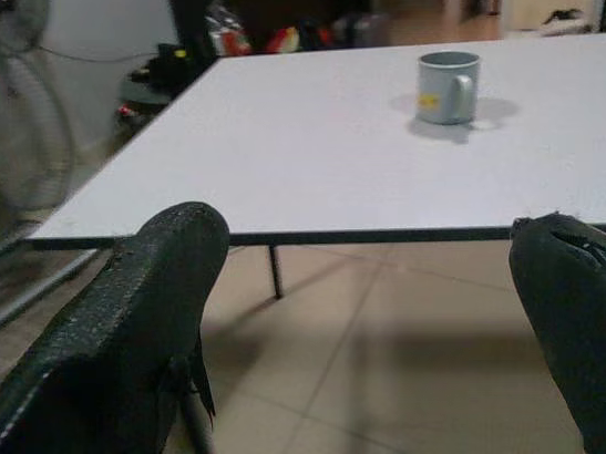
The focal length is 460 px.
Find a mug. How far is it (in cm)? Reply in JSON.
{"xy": [450, 86], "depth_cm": 49.9}
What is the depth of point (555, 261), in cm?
8.2
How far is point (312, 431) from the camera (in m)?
0.854
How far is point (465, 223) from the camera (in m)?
0.379
